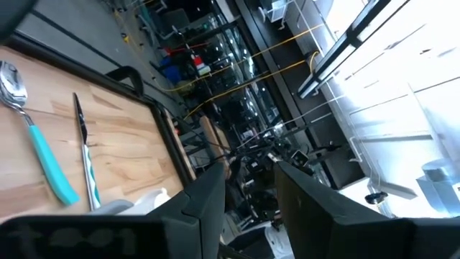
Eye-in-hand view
Relative to my fingertips, how far to the side is the knife?
(A) 21.1 cm to the left
(B) 21.1 cm to the right
(A) 21.1 cm to the left
Looking at the image, how far left or right of the fingertips is the spoon?
(A) 27.3 cm to the left
(B) 27.3 cm to the right
(A) 27.3 cm to the left
What's the depth of the knife in this frame?
(A) 33.6 cm
(B) 15.9 cm
(C) 7.6 cm
(D) 70.9 cm
(A) 33.6 cm
The spoon is how far from the camera?
(A) 59.7 cm
(B) 40.7 cm
(C) 27.7 cm
(C) 27.7 cm
